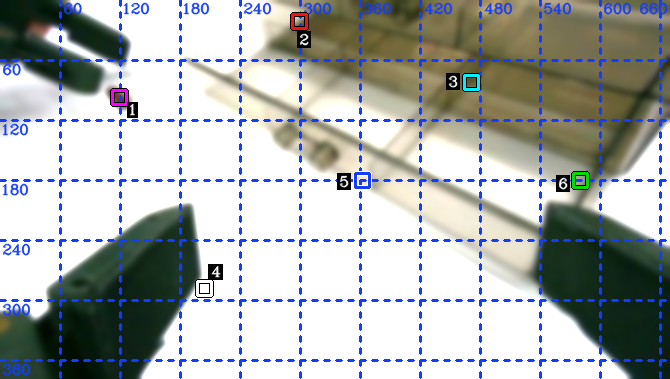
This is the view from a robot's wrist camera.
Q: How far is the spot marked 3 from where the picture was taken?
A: The spot marked 3 is at a depth of 16.4 centimeters.
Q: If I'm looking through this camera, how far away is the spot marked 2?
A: The distance from the camera to the spot marked 2 is 21.6 centimeters.
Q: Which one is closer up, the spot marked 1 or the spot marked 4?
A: Comparing the spot marked 1 with the spot marked 4, the nearer to the camera is the spot marked 4.
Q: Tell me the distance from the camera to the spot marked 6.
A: The range from the camera to the spot marked 6 is 14.5 centimeters.
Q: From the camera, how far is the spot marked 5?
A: The estimated depth of the spot marked 5 from the camera is 16.1 centimeters.
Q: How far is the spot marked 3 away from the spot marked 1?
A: The Euclidean distance from the spot marked 3 to the spot marked 1 measures 22.6 centimeters.
